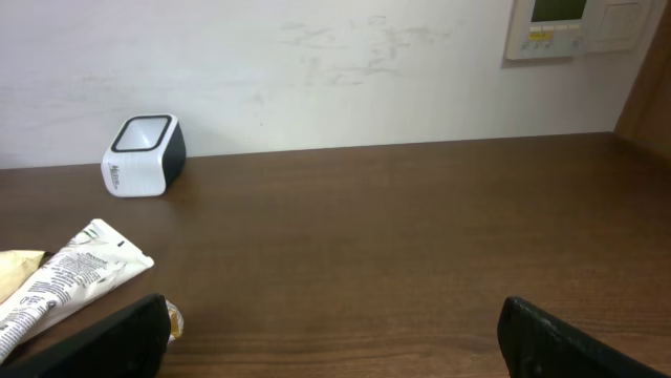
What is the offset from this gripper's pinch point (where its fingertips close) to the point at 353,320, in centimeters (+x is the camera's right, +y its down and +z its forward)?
(1.9, 8.1, 20.1)

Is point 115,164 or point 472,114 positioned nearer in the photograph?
point 115,164

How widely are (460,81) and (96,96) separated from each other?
2.005 ft

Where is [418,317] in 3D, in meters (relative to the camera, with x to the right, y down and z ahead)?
(0.075, 0.113, 0.296)

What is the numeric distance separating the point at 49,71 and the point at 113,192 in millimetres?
238

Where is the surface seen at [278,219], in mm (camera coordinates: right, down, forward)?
(-69, 41, 435)

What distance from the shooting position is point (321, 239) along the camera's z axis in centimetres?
39.7

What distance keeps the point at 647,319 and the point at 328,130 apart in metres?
0.475

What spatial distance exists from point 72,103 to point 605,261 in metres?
0.780

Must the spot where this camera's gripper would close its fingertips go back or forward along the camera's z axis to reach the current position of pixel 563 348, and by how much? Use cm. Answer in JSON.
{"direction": "back", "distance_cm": 2.5}

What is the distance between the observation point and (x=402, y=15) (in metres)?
0.519

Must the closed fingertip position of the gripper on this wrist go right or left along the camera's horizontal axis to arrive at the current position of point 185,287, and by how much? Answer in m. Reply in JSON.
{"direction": "left", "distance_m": 0.147}

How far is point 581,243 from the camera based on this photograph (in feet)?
1.222

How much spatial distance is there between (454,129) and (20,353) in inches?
25.08

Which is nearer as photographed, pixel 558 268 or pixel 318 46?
pixel 558 268

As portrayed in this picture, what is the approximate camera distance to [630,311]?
11.49 inches

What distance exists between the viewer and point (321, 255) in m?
0.372

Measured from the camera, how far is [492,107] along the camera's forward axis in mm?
600

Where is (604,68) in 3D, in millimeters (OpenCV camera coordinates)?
(465, -203, 575)

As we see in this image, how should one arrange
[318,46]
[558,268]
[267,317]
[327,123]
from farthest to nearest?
1. [327,123]
2. [318,46]
3. [558,268]
4. [267,317]

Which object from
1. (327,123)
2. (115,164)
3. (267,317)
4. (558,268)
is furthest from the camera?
(327,123)

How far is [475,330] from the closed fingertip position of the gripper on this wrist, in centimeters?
23.8

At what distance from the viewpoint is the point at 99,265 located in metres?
0.330

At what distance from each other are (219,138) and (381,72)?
0.303 metres

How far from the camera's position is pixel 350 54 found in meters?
0.546

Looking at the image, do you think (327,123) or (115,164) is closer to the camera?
(115,164)

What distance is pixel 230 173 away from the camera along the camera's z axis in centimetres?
55.5
